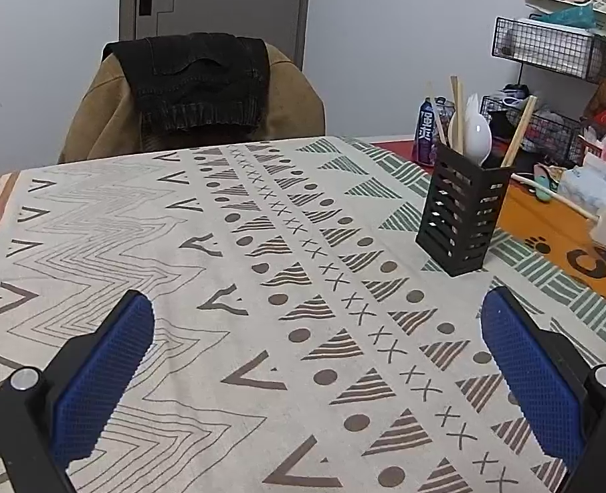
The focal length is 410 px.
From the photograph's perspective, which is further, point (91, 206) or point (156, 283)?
point (91, 206)

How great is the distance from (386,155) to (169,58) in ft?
1.414

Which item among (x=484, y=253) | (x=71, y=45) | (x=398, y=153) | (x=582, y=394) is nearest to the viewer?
(x=582, y=394)

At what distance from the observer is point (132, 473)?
0.701ft

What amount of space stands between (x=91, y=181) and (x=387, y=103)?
1.173 metres

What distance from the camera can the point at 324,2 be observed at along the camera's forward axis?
1.614 meters

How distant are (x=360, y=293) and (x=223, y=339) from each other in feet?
0.437

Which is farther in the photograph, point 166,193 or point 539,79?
point 539,79

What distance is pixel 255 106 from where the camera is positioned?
0.731 meters

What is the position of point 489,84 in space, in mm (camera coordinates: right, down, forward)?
(527, -439, 1001)

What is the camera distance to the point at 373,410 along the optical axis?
275 mm

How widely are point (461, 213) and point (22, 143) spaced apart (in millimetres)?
1812

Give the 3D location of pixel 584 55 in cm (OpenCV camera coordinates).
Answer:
(55.5, -34.9, 60.2)

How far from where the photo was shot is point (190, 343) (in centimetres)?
31.4

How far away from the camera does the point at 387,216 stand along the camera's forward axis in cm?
50.5

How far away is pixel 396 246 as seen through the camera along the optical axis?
454mm

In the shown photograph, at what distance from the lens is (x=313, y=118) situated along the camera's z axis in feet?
2.612
